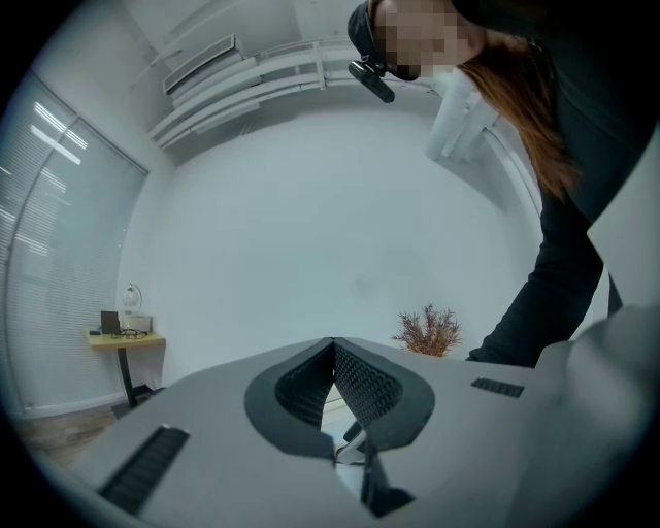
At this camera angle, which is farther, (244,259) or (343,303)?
(244,259)

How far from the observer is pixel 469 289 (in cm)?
66.6

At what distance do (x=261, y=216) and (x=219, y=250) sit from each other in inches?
14.46

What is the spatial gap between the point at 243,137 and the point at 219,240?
117.9 cm

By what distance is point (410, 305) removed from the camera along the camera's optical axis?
0.692 meters

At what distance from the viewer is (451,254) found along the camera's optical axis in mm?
725

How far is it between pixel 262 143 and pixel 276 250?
108.1cm

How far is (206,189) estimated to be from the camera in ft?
3.546

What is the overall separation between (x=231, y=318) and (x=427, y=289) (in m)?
1.075

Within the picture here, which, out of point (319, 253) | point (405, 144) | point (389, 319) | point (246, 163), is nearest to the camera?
point (389, 319)

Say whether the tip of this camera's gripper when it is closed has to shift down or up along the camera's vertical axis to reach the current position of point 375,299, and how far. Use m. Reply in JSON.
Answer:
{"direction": "down", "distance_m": 0.122}

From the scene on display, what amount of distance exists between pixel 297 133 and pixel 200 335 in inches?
67.55

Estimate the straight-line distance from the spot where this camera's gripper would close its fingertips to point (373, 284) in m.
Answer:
0.664

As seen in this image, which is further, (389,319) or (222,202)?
(222,202)

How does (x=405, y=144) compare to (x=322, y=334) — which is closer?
(x=322, y=334)

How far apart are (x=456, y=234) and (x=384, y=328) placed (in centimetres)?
67.0

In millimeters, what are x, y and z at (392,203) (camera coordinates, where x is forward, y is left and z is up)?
(834, -357, 345)

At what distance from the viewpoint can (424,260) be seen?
0.736 m

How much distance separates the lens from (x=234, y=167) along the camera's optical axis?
43.00 inches

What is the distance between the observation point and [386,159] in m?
0.923

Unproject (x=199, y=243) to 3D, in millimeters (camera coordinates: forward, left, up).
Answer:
(942, 962, 142)

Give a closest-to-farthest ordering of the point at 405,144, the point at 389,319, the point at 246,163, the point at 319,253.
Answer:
the point at 389,319 → the point at 319,253 → the point at 405,144 → the point at 246,163

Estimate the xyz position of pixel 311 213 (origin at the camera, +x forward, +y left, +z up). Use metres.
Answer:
(0.875, 0.108, 0.286)

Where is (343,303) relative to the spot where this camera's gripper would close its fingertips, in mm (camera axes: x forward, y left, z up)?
(626, -56, -143)

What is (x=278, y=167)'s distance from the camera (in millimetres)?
1011

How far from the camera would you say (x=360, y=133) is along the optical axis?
101.7 cm

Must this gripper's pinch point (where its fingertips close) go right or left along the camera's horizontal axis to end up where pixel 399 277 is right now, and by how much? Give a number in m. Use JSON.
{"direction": "right", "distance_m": 0.333}
